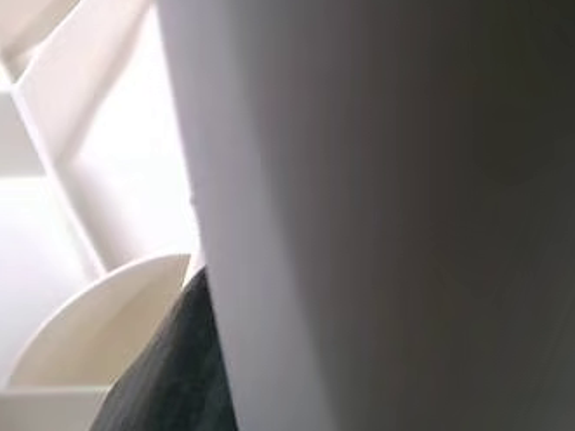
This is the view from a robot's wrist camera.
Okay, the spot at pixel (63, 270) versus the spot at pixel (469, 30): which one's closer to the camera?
the spot at pixel (469, 30)

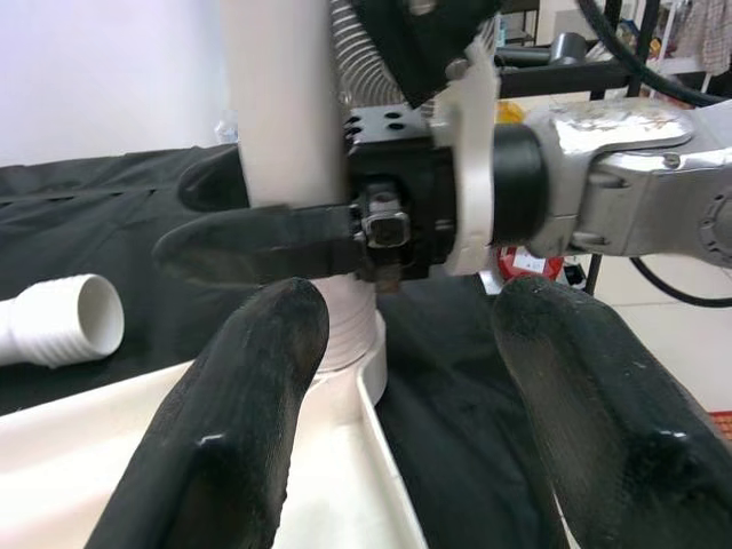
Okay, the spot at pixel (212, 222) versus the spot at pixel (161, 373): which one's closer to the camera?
the spot at pixel (212, 222)

